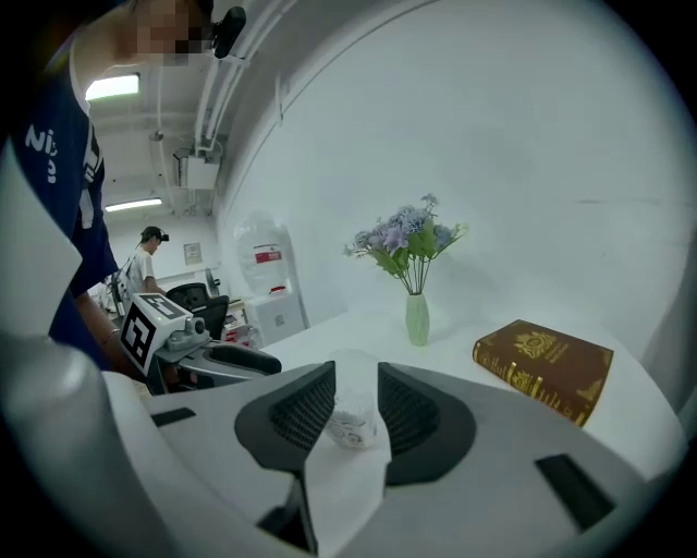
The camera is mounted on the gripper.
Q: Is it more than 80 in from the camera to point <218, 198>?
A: Yes.
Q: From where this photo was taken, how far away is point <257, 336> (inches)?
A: 36.5 in.
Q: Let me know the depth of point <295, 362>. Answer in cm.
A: 38.6 cm.
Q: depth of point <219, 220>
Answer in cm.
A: 312.5 cm.
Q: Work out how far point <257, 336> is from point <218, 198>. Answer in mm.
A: 3864 mm.
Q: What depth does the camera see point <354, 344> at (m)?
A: 0.443 m.
